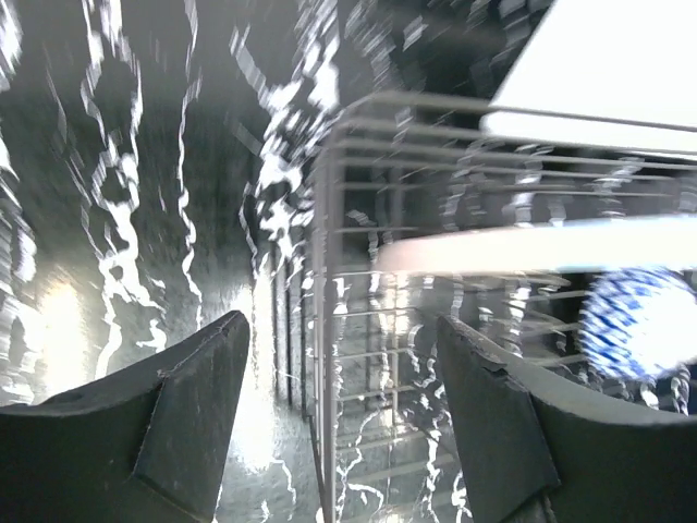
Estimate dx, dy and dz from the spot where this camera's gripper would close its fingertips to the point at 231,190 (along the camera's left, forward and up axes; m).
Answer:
(0.077, 0.134, 0.070)

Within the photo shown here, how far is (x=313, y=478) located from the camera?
331 mm

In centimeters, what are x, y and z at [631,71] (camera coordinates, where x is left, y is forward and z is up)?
(-20.5, 30.6, 14.2)

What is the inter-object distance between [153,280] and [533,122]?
297mm

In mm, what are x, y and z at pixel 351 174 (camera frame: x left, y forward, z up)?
(-1, 313, 67)

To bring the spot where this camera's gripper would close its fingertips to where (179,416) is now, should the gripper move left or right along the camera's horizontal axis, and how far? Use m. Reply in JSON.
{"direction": "left", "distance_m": 0.033}

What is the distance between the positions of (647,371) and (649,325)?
4.5 cm

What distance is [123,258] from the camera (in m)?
0.263

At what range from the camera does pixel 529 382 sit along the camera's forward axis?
8.5 cm

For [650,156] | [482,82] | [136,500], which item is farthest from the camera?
[650,156]

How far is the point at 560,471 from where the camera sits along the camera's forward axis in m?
0.065

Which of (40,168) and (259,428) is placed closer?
(40,168)

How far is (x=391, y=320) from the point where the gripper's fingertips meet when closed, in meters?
0.196

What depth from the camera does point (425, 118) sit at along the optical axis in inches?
13.00

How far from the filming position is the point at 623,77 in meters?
0.309

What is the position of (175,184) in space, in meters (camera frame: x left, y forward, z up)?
(0.111, 0.270, 0.052)

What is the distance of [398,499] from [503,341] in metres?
0.167

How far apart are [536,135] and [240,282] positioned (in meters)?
0.253

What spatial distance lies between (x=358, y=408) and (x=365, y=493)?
0.077m

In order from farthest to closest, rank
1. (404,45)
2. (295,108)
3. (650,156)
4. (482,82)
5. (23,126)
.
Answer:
(650,156) > (482,82) > (404,45) > (295,108) > (23,126)

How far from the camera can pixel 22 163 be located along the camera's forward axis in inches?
9.39

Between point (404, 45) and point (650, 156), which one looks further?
point (650, 156)

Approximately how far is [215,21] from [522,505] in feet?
0.981

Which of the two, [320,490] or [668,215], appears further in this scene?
[668,215]

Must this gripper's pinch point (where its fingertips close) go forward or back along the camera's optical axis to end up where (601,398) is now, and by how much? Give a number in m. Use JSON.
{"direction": "back", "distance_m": 0.074}

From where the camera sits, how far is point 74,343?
257 mm

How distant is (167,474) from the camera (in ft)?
0.263
